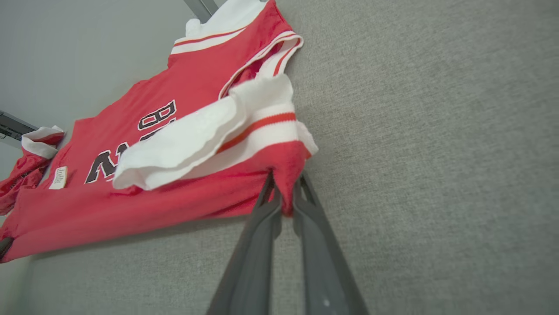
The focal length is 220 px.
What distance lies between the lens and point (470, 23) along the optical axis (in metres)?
0.130

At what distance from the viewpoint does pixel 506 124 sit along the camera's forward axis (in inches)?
3.94

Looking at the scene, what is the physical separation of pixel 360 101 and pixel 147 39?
826 mm

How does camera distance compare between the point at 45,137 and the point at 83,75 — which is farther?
the point at 83,75

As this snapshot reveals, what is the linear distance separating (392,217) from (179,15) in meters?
0.805

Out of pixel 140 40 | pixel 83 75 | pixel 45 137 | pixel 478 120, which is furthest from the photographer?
pixel 83 75

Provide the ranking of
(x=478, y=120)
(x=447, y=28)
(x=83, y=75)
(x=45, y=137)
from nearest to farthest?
1. (x=478, y=120)
2. (x=447, y=28)
3. (x=45, y=137)
4. (x=83, y=75)

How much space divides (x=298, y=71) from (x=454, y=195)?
136 mm

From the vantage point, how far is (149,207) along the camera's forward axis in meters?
0.157

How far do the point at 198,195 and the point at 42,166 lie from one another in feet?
1.630

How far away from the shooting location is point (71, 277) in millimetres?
219

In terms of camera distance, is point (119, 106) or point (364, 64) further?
point (119, 106)

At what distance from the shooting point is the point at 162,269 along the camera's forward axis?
164 mm

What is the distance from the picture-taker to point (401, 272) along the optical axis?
0.326 ft

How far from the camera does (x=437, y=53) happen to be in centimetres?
13.1

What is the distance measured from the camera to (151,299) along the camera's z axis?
0.160 m

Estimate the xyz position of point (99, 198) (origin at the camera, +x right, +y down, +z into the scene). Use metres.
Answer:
(-0.180, 0.042, 0.210)

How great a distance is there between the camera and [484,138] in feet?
0.337

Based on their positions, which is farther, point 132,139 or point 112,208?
point 132,139

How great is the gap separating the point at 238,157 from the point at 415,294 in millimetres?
107

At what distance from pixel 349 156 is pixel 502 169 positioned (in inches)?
2.72

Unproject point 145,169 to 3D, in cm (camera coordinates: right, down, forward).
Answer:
(-8.2, 0.8, 13.0)

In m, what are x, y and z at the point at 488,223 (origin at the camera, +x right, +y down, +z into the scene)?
(0.091, 0.029, 0.091)
